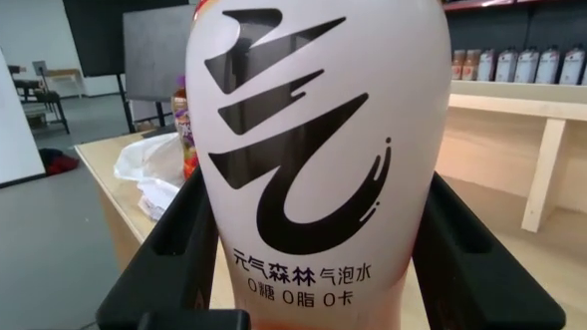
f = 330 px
Input: Is the distance from the camera to the surface at column 254, row 25 smaller than the distance from the camera to the surface at column 558, row 105? Answer in JSON.
Output: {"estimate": true}
Input: How far is the surface at column 561, row 223 from where the picture was taken? In m, please. Answer in JSON.
Output: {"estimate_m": 0.463}
Input: When you look at this photo, can you tell me which of the two, the surface at column 425, row 33 or the surface at column 407, row 238, is positioned farther away from the camera that took it? Answer in JSON.
Output: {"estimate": "surface at column 407, row 238"}
Input: Need depth of the surface at column 211, row 112 from the camera. In m, please. Answer in JSON.
Output: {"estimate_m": 0.074}
Input: The surface at column 407, row 238 is how far from the surface at column 343, row 121? In m, please. Answer in JSON.
Output: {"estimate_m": 0.042}
Input: Would the surface at column 343, row 121 be more than 0.2 metres from the camera in this shot? Answer in JSON.
Output: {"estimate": false}
